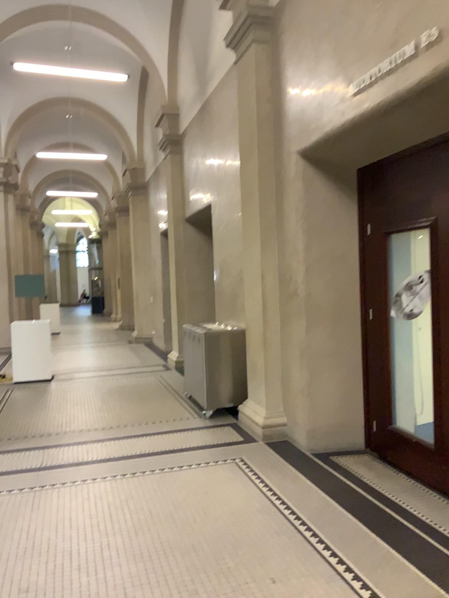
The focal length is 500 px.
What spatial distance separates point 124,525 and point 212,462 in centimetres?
119

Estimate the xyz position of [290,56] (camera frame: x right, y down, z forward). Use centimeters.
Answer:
(61, -217, 457)

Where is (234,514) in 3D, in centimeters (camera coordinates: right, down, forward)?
(7, 151, 341)

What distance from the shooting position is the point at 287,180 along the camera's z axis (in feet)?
15.1

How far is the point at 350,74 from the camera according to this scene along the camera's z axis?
11.7 feet

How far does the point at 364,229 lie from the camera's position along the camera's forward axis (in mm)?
4418

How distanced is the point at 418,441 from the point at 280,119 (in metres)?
3.13

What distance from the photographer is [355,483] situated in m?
3.85

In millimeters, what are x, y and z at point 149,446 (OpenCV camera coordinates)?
(-701, 1460, 4730)

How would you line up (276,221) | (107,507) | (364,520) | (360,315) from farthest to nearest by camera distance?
(276,221), (360,315), (107,507), (364,520)

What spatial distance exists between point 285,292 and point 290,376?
785 mm

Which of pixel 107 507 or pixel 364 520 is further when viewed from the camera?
pixel 107 507

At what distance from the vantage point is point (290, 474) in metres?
4.05

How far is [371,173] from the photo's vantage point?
14.2ft

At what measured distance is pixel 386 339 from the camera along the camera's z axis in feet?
14.1

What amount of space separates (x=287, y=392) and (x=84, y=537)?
223cm

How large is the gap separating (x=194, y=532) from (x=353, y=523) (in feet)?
3.37

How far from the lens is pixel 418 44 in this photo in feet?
9.39

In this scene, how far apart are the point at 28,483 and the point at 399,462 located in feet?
9.88

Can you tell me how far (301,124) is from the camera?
4.29m

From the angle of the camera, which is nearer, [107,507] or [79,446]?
[107,507]

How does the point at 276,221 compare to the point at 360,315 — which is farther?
the point at 276,221

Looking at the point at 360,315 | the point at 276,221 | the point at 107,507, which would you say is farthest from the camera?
the point at 276,221
